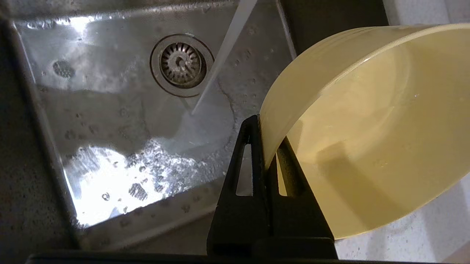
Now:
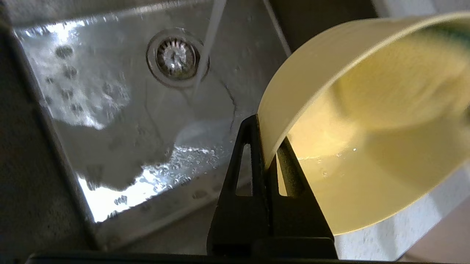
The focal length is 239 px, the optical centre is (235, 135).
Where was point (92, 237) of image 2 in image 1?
[77, 245]
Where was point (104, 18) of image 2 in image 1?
[110, 16]
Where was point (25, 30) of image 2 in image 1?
[26, 23]
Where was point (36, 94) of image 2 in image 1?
[31, 91]
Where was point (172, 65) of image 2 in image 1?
[176, 71]
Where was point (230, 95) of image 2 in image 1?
[232, 107]
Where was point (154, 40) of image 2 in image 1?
[160, 44]
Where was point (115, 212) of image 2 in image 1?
[103, 219]
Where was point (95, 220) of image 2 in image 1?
[82, 226]
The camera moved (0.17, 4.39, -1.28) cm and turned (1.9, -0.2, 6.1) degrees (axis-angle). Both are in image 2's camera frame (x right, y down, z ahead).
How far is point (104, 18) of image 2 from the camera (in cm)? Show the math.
Same point in image 1: (110, 16)
Lens distortion: small
Without the rotation = (110, 16) rotated by (-1.9, 0.2, -6.1) degrees = (102, 40)
Shift in y = 40 - 18 = 22 px
Pixels from centre = 40 - 135 = -95 px
Depth = (focal length × move down - pixels from centre × move ahead) / shift = (239 × 4.39 - (-95) × (-1.28)) / 22 = (1049.21 - 121.6) / 22 = 927.61 / 22 = 42.2 cm
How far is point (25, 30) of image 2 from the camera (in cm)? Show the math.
Same point in image 1: (26, 23)
Lens distortion: small
Without the rotation = (26, 23) rotated by (-1.9, 0.2, -6.1) degrees = (20, 55)
Shift in y = 55 - 30 = 25 px
Pixels from centre = 55 - 135 = -80 px
Depth = (focal length × move down - pixels from centre × move ahead) / shift = (239 × 4.39 - (-80) × (-1.28)) / 25 = (1049.21 - 102.4) / 25 = 946.81 / 25 = 37.9 cm
